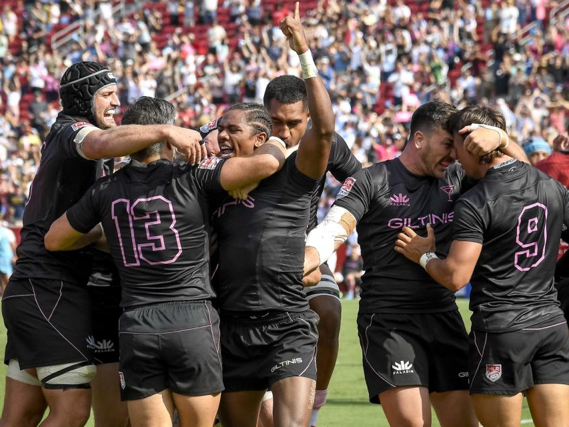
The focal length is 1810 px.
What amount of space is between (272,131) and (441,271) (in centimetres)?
214

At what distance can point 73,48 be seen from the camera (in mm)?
60963

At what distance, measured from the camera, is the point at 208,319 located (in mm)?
9834

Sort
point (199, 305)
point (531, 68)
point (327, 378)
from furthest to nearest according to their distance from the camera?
point (531, 68) → point (327, 378) → point (199, 305)

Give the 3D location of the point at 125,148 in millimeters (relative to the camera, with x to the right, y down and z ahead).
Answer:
(-834, -342, 9527)

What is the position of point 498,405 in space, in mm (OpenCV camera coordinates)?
(1194, 1070, 10124)

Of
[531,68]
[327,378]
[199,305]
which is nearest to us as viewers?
[199,305]

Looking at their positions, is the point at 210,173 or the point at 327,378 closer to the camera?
the point at 210,173

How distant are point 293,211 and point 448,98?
35.9m

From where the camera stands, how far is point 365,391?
19.1 meters

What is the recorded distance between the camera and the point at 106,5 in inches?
2490

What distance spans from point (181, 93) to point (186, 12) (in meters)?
8.50

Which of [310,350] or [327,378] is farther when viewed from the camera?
[327,378]

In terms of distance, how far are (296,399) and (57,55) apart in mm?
51217

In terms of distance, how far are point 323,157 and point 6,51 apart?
175 ft

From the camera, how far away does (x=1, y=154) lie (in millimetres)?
48960

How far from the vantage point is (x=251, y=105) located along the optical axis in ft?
35.7

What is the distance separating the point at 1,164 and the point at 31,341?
3786 centimetres

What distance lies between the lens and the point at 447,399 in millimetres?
10959

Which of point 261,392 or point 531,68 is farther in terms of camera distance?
point 531,68

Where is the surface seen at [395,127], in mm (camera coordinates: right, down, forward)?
(2806, -2172, 45984)

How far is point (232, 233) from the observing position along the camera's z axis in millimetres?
10530

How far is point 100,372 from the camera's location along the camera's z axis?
38.0ft
